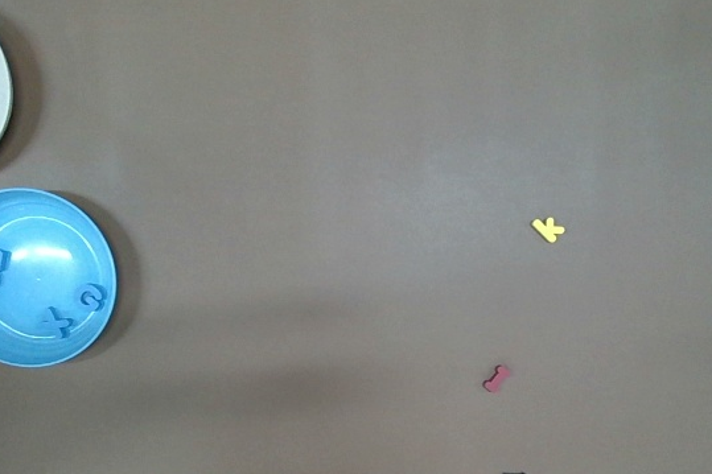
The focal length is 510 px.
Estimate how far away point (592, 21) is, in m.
0.570
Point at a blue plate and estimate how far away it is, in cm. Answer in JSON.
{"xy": [37, 268], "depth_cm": 58.1}
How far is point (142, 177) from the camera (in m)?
0.578
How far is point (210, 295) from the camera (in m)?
0.592
